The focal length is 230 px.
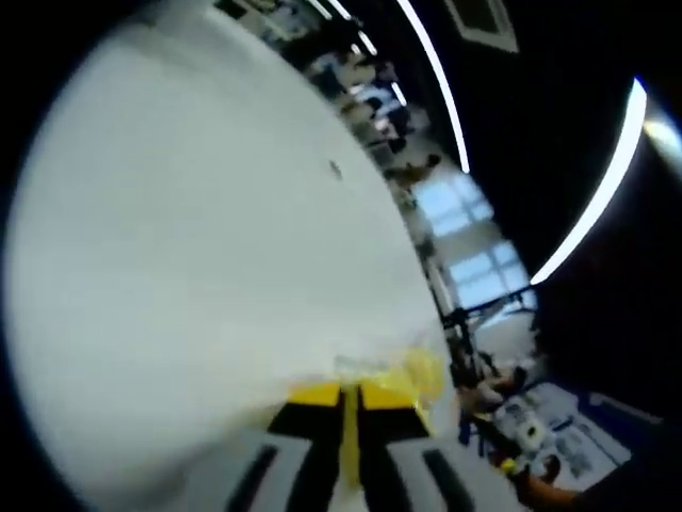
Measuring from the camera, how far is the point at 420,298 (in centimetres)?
64.9

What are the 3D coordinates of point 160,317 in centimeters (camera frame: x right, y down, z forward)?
(-8.7, 1.8, 7.3)

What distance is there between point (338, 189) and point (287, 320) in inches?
11.30

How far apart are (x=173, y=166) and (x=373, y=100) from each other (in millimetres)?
2721

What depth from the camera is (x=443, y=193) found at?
449.4 centimetres

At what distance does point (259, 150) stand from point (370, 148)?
9.689ft

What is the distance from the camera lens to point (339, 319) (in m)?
0.212

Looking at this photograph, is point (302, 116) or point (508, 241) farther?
point (508, 241)

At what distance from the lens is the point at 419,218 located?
4.628 m

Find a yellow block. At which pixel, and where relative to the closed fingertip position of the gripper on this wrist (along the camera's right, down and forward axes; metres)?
(413, 371), offset (0.085, 0.073, 0.142)

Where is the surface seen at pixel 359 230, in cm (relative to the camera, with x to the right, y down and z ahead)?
(1.5, -7.9, 37.9)

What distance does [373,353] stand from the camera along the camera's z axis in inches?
9.76

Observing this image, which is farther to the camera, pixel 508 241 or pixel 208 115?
pixel 508 241

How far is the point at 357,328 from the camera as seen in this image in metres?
0.239

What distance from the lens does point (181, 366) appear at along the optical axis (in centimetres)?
7.4

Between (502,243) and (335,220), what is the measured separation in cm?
470.5

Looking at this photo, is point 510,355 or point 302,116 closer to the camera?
point 302,116

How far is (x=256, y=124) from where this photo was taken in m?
0.202
